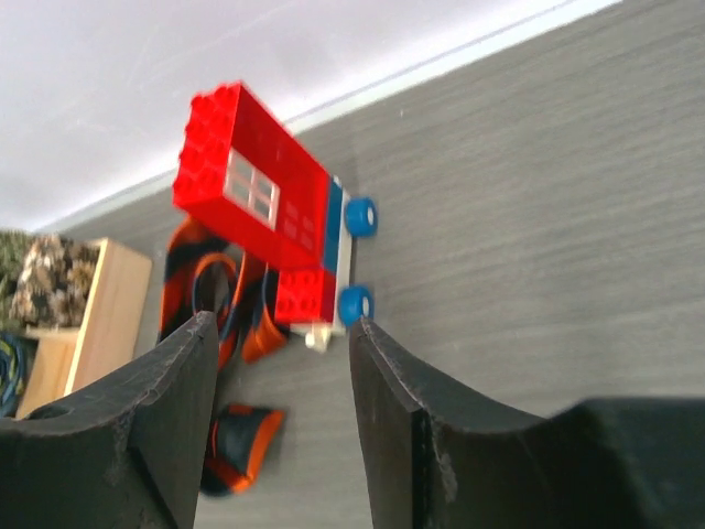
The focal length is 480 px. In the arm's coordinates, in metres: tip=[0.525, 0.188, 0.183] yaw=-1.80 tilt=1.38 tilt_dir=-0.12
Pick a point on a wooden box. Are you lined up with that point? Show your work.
Wooden box: pixel (82, 353)
Spot straight below the gripper: (426, 411)
Error right in the image: about -0.245 m
Error up in the image: about 0.060 m
Image right, in the arm's axes = (cos(yaw), sin(yaw)) = (cos(-1.80), sin(-1.80)) = (-0.227, -0.974)
Image up, in the arm's axes = (-sin(yaw), cos(yaw)) = (0.974, -0.227)
Move = error right * image right + error up * image up = -0.245 * (-0.227, -0.974) + 0.060 * (0.974, -0.227) = (0.114, 0.225) m
New position = tip + move = (0.525, 0.188) + (0.114, 0.225) = (0.639, 0.413) m
Distance to move = sqrt(0.114^2 + 0.225^2) = 0.252 m
Lined up (within 0.02 m)? 0.252 >= 0.02, so no
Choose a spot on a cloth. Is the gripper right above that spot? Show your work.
Cloth: pixel (58, 269)
Spot straight below the gripper: (426, 411)
Error right in the image: about -0.250 m
Error up in the image: about 0.119 m
Image right, in the arm's axes = (cos(yaw), sin(yaw)) = (cos(-1.80), sin(-1.80)) = (-0.227, -0.974)
Image up, in the arm's axes = (-sin(yaw), cos(yaw)) = (0.974, -0.227)
Move = error right * image right + error up * image up = -0.250 * (-0.227, -0.974) + 0.119 * (0.974, -0.227) = (0.173, 0.216) m
New position = tip + move = (0.525, 0.188) + (0.173, 0.216) = (0.698, 0.404) m
Distance to move = sqrt(0.173^2 + 0.216^2) = 0.277 m
Lined up (within 0.02 m)? 0.277 >= 0.02, so no
